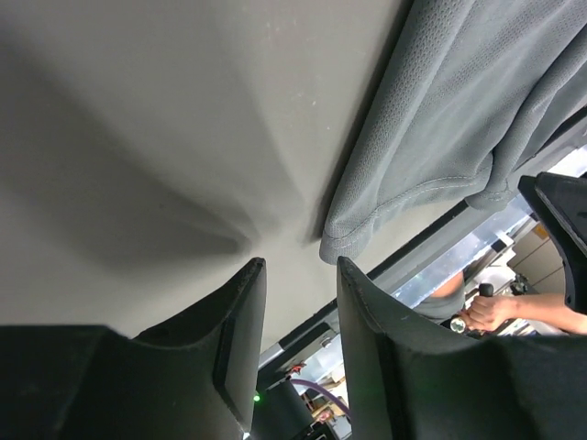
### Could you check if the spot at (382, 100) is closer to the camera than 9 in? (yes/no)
Yes

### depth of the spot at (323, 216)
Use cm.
Depth: 17 cm.

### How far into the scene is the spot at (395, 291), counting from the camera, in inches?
Maybe 19 in.

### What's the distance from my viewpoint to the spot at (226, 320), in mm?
It's 83 mm away.

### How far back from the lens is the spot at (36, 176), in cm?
Around 7 cm.

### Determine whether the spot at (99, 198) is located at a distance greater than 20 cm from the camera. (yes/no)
No

